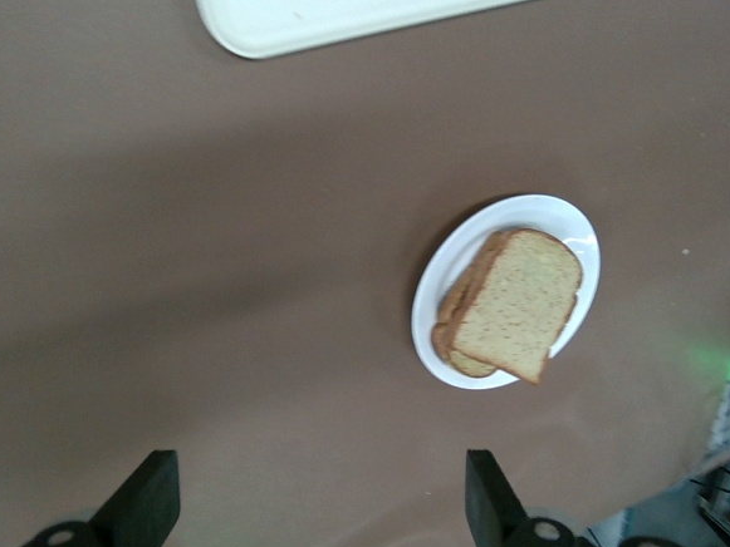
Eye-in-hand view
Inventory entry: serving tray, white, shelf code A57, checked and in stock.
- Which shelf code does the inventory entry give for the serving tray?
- The serving tray's shelf code is A57.
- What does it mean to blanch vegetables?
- Boil briefly, then cool in ice water
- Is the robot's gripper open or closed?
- The gripper is open, with its two dark fingers spread apart.
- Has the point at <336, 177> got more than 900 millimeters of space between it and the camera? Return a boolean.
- False
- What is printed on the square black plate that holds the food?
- The plate holding the food is actually white and oval-looking, not square and black.
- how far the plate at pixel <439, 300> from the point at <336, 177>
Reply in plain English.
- They're about 164 millimeters apart.
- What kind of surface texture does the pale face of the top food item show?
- Small pores and speckles
